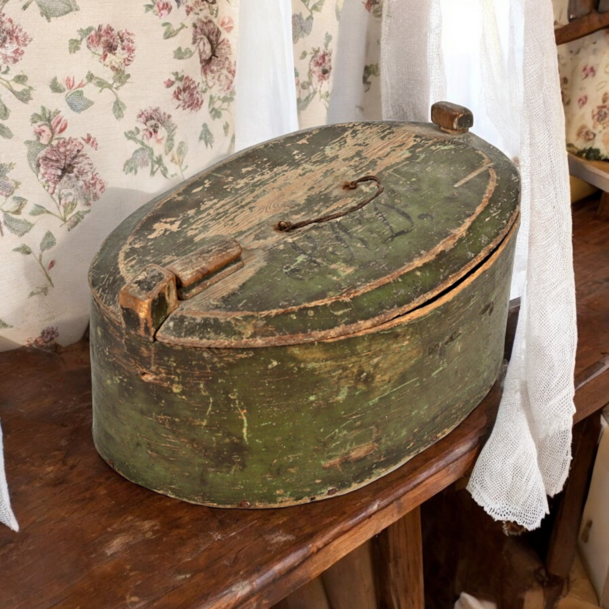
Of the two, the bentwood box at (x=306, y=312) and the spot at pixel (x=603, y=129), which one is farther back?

The spot at pixel (x=603, y=129)

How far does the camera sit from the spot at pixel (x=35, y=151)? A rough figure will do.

974 mm

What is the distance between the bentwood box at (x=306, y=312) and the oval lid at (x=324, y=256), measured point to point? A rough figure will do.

61 mm

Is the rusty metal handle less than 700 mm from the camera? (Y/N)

N

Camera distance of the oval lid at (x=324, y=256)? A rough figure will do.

839 mm

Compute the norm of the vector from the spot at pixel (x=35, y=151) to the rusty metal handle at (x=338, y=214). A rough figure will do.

270 mm

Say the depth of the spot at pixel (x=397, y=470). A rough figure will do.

909 mm

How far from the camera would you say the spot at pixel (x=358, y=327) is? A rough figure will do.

799 mm

